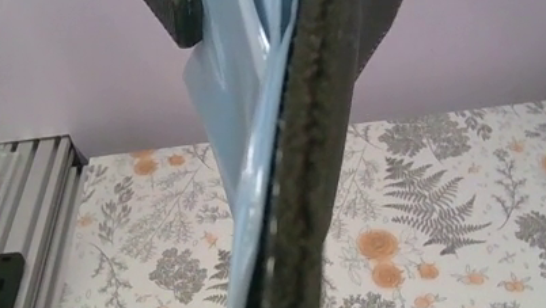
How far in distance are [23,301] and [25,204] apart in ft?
0.491

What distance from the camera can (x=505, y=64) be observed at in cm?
77.2

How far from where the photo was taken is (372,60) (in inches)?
29.52

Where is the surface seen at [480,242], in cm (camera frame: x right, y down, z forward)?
(20.6, 8.8, 59.0)

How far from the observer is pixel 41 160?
745 millimetres

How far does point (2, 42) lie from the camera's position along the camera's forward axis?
686mm

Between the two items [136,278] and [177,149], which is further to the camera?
[177,149]

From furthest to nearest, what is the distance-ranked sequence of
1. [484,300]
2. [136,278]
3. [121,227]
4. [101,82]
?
[101,82] > [121,227] > [136,278] > [484,300]

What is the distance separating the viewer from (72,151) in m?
0.777

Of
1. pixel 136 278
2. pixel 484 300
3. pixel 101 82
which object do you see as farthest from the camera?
pixel 101 82

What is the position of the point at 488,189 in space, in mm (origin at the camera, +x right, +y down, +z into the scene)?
(234, 39, 647)

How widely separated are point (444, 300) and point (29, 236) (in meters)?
0.446

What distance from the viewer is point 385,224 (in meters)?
0.618

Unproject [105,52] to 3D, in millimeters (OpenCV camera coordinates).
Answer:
(-206, -124, 707)

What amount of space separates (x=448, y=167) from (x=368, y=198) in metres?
0.105

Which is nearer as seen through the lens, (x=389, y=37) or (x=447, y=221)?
(x=447, y=221)

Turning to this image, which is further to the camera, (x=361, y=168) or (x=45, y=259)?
(x=361, y=168)

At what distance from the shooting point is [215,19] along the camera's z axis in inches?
4.45

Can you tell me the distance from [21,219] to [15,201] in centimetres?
3.5

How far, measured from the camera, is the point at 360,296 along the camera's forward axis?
21.66 inches

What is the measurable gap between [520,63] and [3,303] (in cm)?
67.9

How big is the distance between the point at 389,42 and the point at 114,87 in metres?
0.350

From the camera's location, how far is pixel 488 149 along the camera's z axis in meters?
0.697
